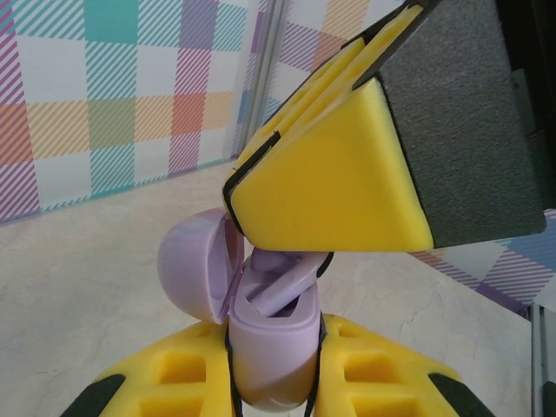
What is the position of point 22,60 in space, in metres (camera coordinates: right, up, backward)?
(-0.335, 0.199, -0.450)

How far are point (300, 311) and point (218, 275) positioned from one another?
20 mm

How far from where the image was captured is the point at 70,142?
552 millimetres

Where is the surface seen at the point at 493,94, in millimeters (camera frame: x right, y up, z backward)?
(42, 22, -65)

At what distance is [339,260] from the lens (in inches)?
24.49

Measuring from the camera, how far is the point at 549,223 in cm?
60.7

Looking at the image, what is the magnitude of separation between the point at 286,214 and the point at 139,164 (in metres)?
0.675

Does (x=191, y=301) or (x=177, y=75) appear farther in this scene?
(x=177, y=75)

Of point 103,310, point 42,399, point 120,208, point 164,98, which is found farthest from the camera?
point 164,98

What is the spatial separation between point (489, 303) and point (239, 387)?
2.266ft

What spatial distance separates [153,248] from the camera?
1.740 feet

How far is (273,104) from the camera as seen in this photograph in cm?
87.1

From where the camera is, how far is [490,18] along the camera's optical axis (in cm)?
6.2

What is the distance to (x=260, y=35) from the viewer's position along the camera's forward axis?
31.24 inches

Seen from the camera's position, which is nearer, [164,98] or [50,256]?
[50,256]

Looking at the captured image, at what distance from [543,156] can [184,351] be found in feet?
0.286

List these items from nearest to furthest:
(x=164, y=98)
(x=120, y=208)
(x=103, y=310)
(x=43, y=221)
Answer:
(x=103, y=310)
(x=43, y=221)
(x=120, y=208)
(x=164, y=98)

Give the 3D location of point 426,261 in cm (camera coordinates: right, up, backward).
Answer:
(34.3, -11.7, -75.7)

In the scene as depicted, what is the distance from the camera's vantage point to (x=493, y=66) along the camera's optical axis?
0.064 m

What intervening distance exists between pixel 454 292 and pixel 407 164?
66.1 cm

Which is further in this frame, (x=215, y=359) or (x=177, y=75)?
(x=177, y=75)

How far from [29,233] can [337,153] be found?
1.866 ft

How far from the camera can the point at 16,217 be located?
0.534 metres
